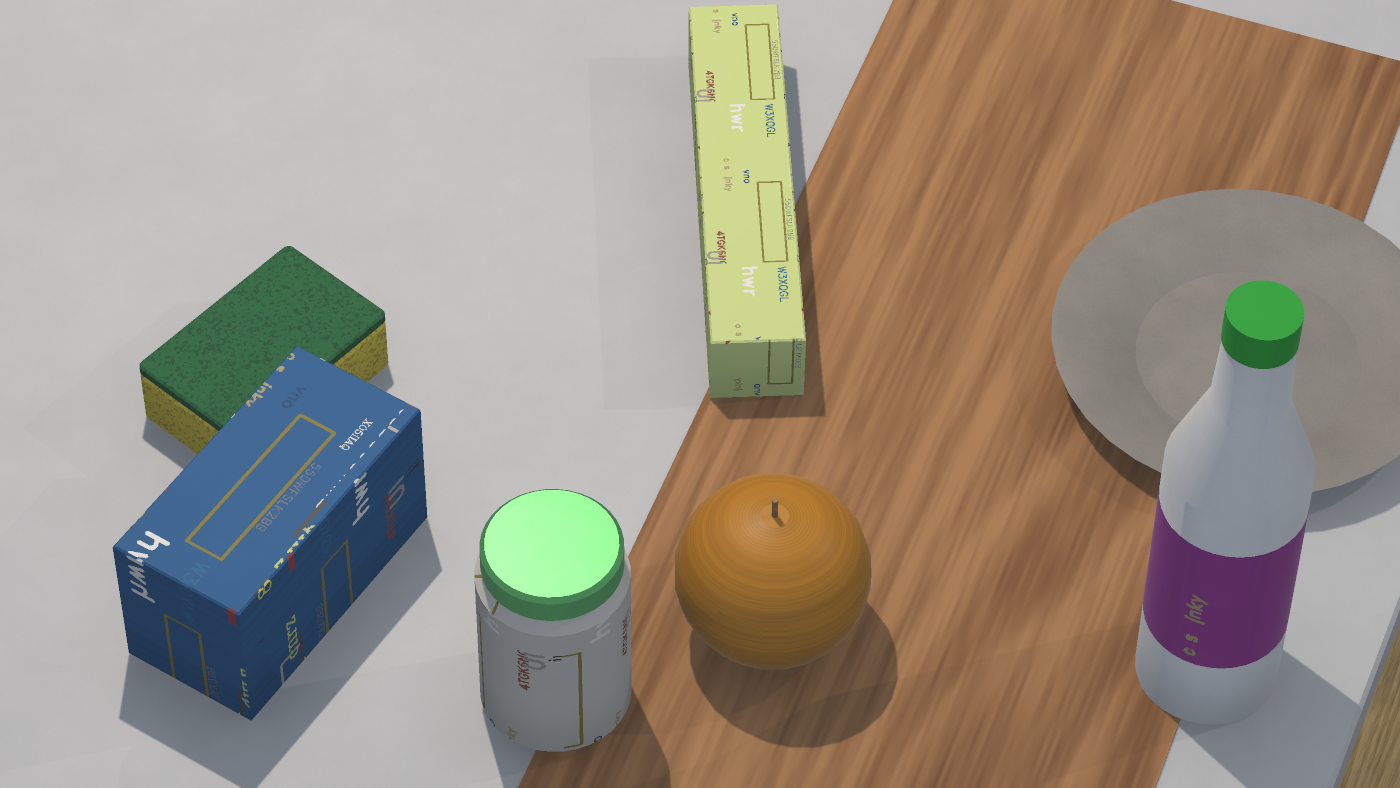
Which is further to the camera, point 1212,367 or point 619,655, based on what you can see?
point 1212,367

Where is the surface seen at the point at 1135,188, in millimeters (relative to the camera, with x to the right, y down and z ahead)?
(199, -94, 2051)

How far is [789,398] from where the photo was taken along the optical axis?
1.971m

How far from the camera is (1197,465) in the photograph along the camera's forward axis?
1753mm

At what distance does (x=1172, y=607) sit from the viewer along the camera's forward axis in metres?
1.815

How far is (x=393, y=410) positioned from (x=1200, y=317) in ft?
1.233

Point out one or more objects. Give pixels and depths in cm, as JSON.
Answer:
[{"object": "jar", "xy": [553, 620], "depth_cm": 177.8}, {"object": "box", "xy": [272, 532], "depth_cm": 182.9}]

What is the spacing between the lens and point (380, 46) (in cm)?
210.5

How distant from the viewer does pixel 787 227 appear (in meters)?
1.983

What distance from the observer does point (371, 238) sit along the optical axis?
2029 millimetres

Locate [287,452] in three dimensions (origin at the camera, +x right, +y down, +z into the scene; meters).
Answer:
(-0.171, 0.024, 1.855)

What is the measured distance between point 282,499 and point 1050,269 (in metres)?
0.389

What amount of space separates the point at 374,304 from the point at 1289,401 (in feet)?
1.427

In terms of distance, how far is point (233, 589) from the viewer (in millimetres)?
1810

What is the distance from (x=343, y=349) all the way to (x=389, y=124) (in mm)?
169

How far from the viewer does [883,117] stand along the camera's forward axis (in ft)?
6.817
